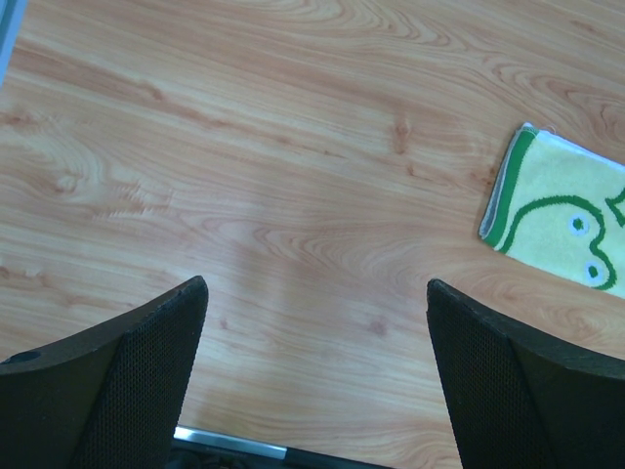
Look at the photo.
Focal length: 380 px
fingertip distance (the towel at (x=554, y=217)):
29.6 centimeters
